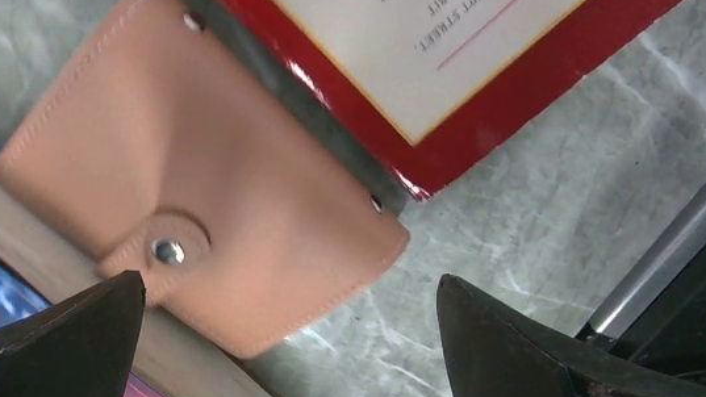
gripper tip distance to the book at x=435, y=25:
80 mm
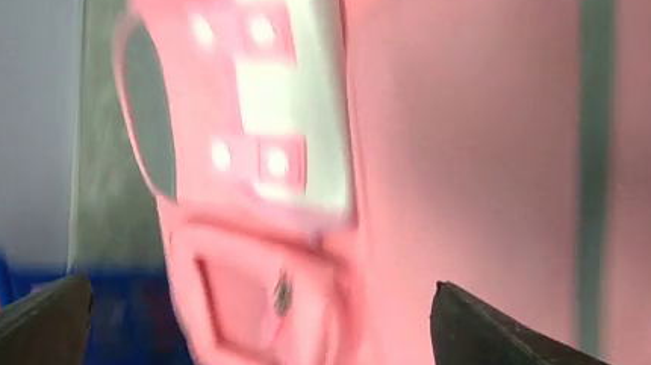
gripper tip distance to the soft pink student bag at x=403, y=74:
119 mm
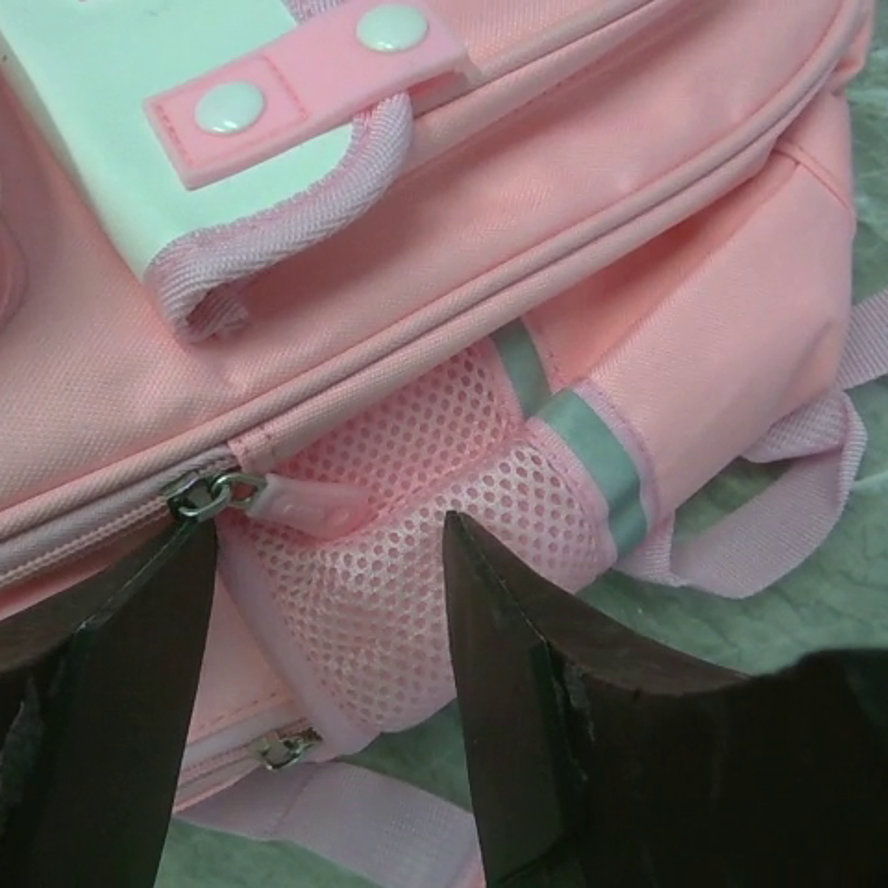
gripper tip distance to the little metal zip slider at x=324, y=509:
8 mm
